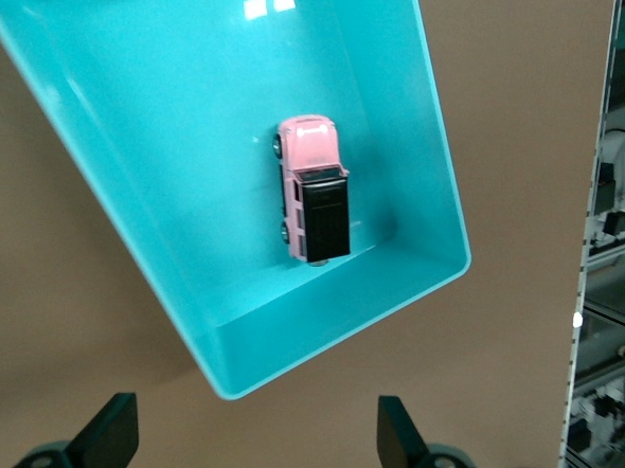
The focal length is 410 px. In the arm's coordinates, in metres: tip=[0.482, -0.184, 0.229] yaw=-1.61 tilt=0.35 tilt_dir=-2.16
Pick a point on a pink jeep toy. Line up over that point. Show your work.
Pink jeep toy: at (309, 190)
Spot straight below the gripper: (197, 250)
Offset right in the image ~ 0.091 m
Offset up in the image ~ 0.057 m
Image right, in the arm's axes = (cos(yaw), sin(yaw)) = (cos(-1.61), sin(-1.61)) = (-0.039, -0.999)
Image up, in the arm's axes = (-sin(yaw), cos(yaw)) = (0.999, -0.039)
Move = offset right * image right + offset up * image up = 0.091 * (-0.039, -0.999) + 0.057 * (0.999, -0.039) = (0.053, -0.093) m
New position = tip + move = (0.482, -0.184) + (0.053, -0.093) = (0.535, -0.277) m
Length of the move = sqrt(0.053**2 + (-0.093)**2) = 0.107 m
Lined up to begin with (within 0.02 m)? 0.107 >= 0.02, so no
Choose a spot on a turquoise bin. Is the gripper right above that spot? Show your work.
Turquoise bin: at (426, 159)
Spot straight below the gripper: (197, 250)
Offset right in the image ~ 0.181 m
Offset up in the image ~ 0.081 m
Image right, in the arm's axes = (cos(yaw), sin(yaw)) = (cos(-1.61), sin(-1.61)) = (-0.039, -0.999)
Image up, in the arm's axes = (-sin(yaw), cos(yaw)) = (0.999, -0.039)
Move = offset right * image right + offset up * image up = 0.181 * (-0.039, -0.999) + 0.081 * (0.999, -0.039) = (0.074, -0.184) m
New position = tip + move = (0.482, -0.184) + (0.074, -0.184) = (0.556, -0.368) m
Length of the move = sqrt(0.074**2 + (-0.184)**2) = 0.198 m
Lined up (within 0.02 m)? 0.198 >= 0.02, so no
